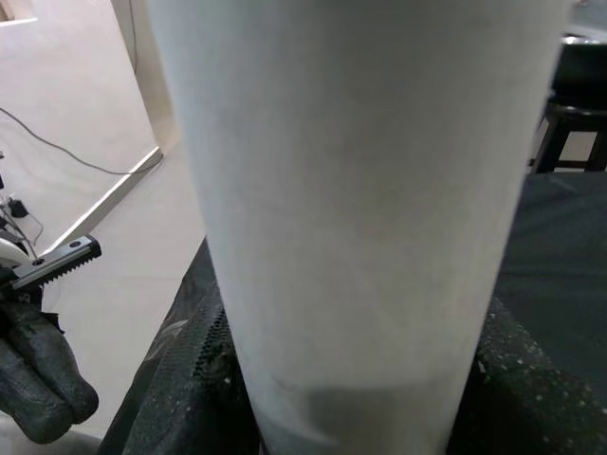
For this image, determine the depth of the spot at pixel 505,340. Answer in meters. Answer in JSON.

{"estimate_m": 0.063}

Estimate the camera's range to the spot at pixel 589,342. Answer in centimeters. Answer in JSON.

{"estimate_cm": 25.6}

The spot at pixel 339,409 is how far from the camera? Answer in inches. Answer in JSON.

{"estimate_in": 2.2}

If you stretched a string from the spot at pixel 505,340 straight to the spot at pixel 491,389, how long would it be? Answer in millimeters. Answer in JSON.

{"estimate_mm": 9}

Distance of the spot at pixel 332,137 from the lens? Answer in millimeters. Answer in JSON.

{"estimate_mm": 43}

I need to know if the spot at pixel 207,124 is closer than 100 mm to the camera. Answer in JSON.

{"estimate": true}

